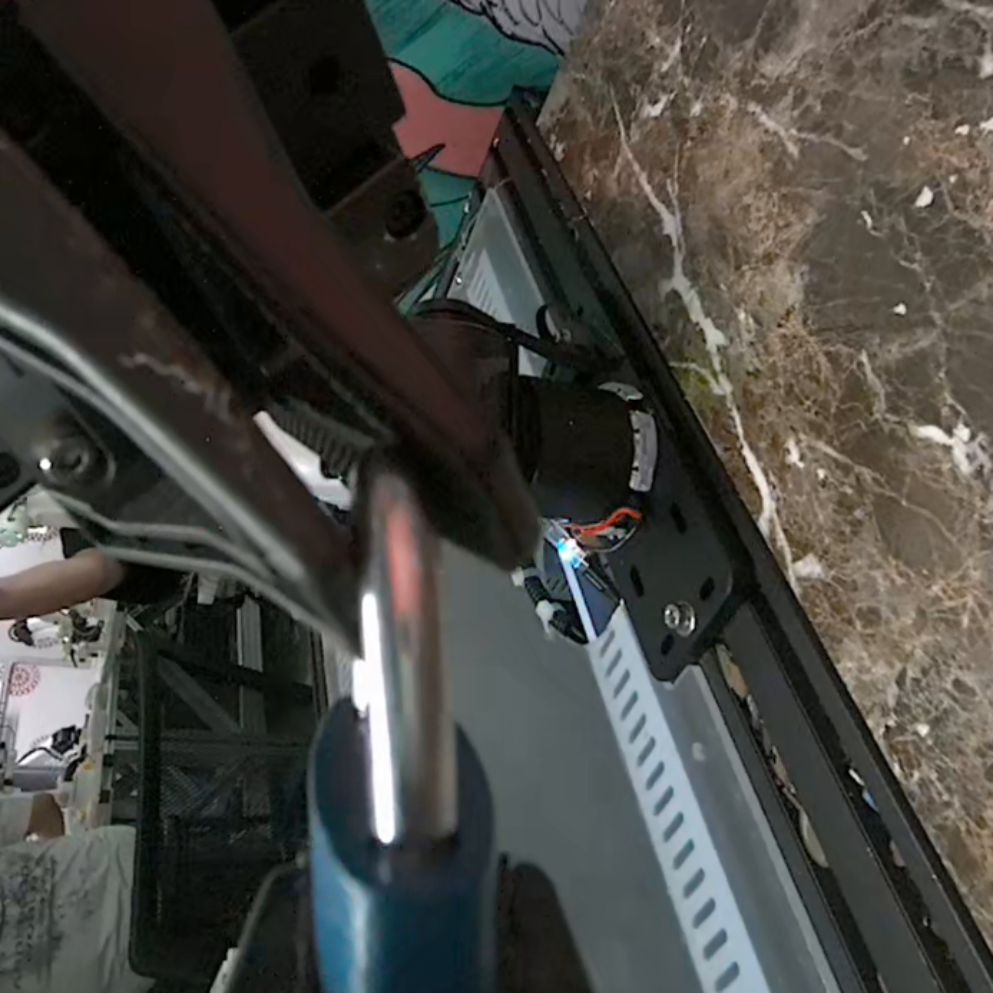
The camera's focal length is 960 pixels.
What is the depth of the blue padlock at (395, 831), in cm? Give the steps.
Actual size ≈ 1.3 cm
Edges: (311, 833), (493, 829)
Size in the image = √((493 - 311)² + (833 - 829)²) = 182 px
Distance = focal length · actual size / size in the image = 960 · 1.3 / 182 = 6.9 cm
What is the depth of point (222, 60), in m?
0.100
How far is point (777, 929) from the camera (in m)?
0.345
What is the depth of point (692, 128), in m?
0.474
